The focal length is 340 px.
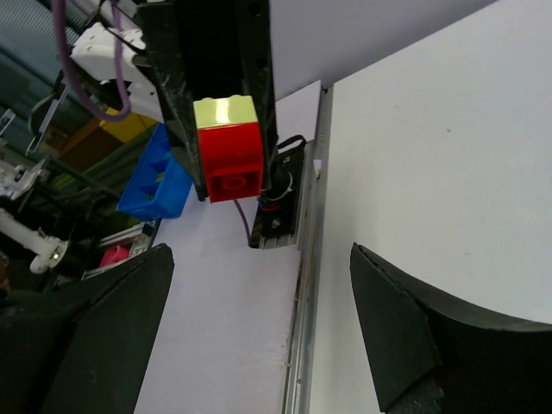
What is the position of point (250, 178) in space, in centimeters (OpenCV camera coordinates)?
(-1.5, -1.9, 19.6)

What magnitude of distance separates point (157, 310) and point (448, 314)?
0.334 feet

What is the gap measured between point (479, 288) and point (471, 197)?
121 millimetres

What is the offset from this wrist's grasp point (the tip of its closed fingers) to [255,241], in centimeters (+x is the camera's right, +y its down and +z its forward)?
(-3.2, 4.0, 49.0)

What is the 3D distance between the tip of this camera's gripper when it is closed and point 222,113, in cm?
8.0

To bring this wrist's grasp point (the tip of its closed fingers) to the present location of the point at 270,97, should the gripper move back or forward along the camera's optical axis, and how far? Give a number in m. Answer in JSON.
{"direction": "forward", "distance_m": 0.079}

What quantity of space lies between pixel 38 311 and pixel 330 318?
43.2 centimetres

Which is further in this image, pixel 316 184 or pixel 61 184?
pixel 61 184

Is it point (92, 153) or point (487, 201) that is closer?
point (487, 201)

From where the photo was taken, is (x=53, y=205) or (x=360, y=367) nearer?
(x=360, y=367)

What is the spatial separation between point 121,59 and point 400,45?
0.553 metres

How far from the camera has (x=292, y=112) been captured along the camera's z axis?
78.7 cm

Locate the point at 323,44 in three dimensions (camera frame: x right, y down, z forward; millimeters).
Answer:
(102, -361, 723)

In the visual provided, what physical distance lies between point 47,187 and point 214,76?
2840 mm

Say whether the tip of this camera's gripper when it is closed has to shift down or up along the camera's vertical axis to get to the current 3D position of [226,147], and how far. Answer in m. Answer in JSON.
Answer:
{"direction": "up", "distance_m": 0.050}

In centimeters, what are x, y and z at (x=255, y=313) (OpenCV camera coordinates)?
(-3.4, 16.5, 55.1)

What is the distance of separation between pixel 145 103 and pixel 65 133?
14.942 feet

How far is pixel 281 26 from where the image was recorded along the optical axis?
709mm

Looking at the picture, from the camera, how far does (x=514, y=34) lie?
0.512m

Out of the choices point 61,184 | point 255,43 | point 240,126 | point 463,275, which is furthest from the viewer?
point 61,184

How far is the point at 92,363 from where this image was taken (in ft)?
0.274

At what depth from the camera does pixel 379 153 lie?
56.4 cm

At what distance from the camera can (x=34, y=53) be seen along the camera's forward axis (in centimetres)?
373.6

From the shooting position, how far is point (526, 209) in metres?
0.380

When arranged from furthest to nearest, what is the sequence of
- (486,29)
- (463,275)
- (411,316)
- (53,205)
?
(53,205), (486,29), (463,275), (411,316)

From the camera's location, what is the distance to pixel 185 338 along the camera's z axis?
627 mm

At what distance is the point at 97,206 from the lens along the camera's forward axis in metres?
3.359
